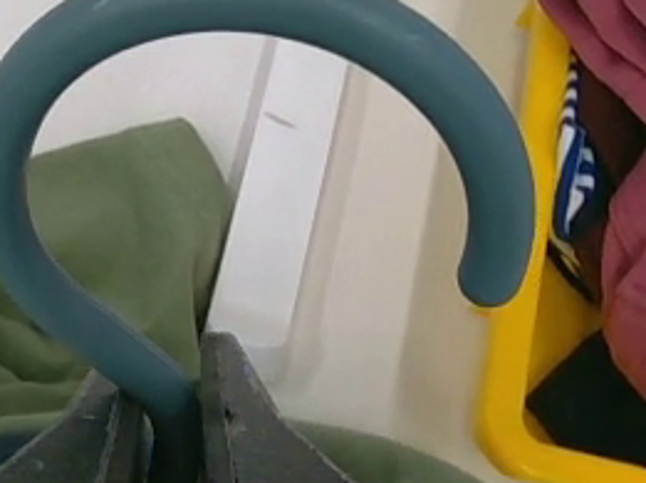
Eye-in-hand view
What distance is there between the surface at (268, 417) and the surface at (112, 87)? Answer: The distance from the surface at (268, 417) to the surface at (112, 87) is 0.292 m.
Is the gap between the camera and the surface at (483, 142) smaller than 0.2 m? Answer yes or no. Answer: yes
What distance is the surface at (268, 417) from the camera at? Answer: Along the camera's viewing axis, the surface at (268, 417) is 0.109 m out.
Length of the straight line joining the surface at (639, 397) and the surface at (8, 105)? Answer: The segment joining the surface at (639, 397) and the surface at (8, 105) has a length of 0.275 m.
